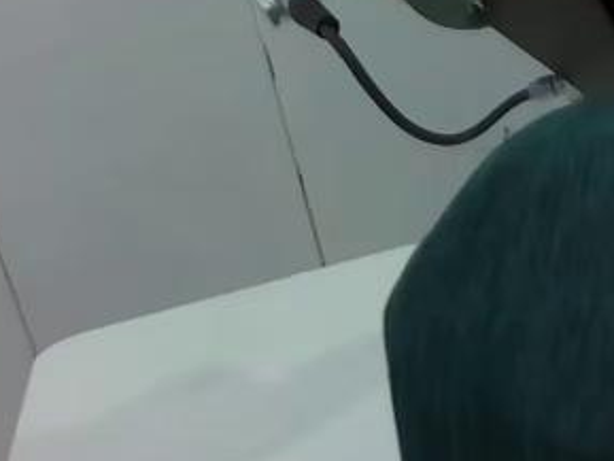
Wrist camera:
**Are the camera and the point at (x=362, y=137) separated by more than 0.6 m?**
Yes.

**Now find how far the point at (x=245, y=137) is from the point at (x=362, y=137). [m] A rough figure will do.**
~0.13 m.

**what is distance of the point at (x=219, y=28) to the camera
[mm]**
~1366 mm.

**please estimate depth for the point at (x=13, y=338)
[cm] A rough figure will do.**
~152 cm.

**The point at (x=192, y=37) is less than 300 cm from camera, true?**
Yes.

